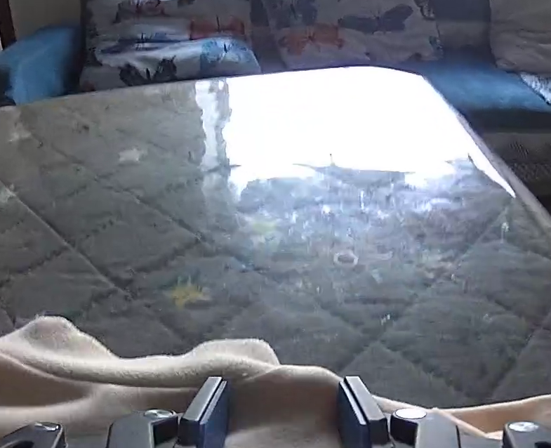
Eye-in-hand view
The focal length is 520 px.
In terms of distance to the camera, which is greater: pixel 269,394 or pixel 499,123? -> pixel 499,123
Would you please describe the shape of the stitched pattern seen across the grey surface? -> The stitched lines form a diamond-shaped pattern.
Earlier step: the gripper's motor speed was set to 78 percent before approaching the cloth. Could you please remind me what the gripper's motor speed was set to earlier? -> The gripper's motor speed was set to 78 percent.
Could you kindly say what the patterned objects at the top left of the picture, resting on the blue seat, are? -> Cushions with a butterfly print.
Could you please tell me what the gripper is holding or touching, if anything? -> The gripper's jaws are open and don't appear to be gripping anything, though a beige cloth lies right by them.
